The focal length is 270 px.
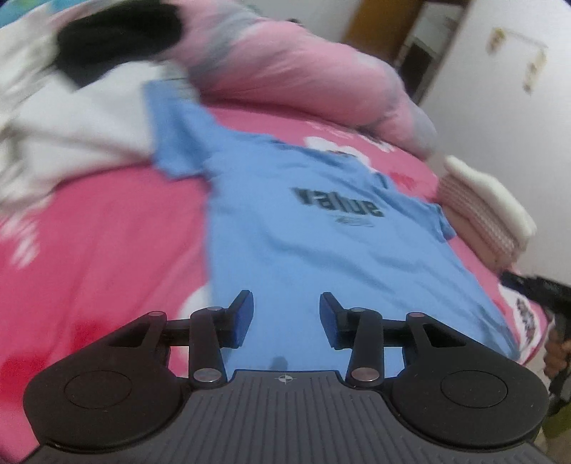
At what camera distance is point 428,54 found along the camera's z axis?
6.621ft

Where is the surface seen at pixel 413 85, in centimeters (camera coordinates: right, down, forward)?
(122.6, -145.4, 209.5)

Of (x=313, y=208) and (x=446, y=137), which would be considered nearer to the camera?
(x=313, y=208)

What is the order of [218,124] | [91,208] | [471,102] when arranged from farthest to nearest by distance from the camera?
1. [471,102]
2. [218,124]
3. [91,208]

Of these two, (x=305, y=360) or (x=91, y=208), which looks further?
(x=91, y=208)

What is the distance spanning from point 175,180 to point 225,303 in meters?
0.189

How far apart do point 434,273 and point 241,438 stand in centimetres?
40.1

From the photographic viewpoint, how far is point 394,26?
6.132 ft

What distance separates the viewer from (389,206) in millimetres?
483

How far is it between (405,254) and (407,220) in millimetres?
123

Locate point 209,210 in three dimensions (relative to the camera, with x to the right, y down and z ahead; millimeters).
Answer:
(-85, -28, 284)

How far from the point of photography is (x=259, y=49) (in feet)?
1.651

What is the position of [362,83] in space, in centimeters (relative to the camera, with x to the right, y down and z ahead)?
(22.8, -46.1, 69.5)

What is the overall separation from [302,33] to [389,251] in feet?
2.002

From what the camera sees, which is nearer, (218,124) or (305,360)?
(305,360)

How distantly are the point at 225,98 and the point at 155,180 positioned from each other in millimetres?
418

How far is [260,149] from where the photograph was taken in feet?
1.548

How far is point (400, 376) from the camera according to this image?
0.059 meters

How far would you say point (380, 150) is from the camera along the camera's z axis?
837 millimetres

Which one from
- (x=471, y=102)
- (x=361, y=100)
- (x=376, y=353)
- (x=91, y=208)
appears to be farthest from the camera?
(x=471, y=102)

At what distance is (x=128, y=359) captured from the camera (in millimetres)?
62

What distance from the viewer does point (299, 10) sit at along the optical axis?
178.2 cm

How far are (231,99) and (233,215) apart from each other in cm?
50.7
